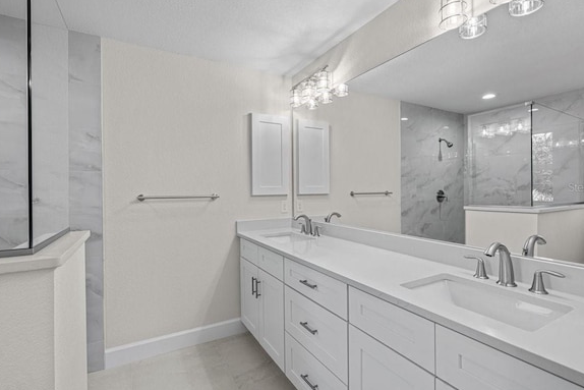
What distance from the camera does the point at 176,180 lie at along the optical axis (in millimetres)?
2280

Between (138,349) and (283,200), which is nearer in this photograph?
(138,349)

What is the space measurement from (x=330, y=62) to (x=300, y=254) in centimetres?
151

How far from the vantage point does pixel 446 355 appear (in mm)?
850

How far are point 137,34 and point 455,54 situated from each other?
1.99 metres

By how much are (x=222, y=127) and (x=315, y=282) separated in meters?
1.55

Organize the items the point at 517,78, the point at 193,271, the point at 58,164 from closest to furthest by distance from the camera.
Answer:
the point at 517,78 < the point at 58,164 < the point at 193,271

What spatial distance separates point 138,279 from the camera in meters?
2.18

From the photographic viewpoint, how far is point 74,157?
1968mm

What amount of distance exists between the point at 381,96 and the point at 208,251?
68.3 inches

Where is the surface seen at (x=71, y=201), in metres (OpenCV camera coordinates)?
(-1.45, 0.04, 1.97)

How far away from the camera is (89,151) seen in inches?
78.8

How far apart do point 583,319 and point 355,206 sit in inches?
53.4

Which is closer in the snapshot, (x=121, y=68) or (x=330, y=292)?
(x=330, y=292)

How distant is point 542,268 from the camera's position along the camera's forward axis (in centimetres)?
110

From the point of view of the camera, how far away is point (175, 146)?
2270 millimetres

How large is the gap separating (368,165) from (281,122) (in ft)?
3.30

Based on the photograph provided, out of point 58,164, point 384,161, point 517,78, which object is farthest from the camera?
point 384,161

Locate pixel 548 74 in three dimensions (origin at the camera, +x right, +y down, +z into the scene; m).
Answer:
(0.95, -0.45, 1.08)

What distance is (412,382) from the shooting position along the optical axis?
3.11 ft

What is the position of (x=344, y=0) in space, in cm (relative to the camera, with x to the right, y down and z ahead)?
(30, -113, 169)

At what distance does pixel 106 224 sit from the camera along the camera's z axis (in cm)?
207

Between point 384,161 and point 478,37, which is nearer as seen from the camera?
point 478,37
